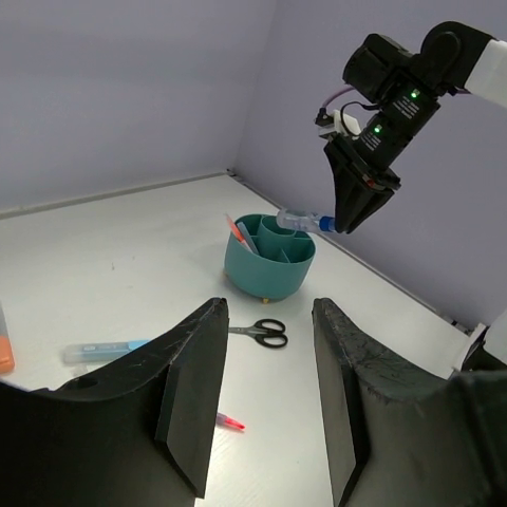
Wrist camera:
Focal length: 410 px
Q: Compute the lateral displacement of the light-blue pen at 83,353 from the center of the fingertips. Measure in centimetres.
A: Close to 24.3 cm to the left.
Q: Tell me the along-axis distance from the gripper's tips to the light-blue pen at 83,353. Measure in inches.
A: It's 5.9 in.
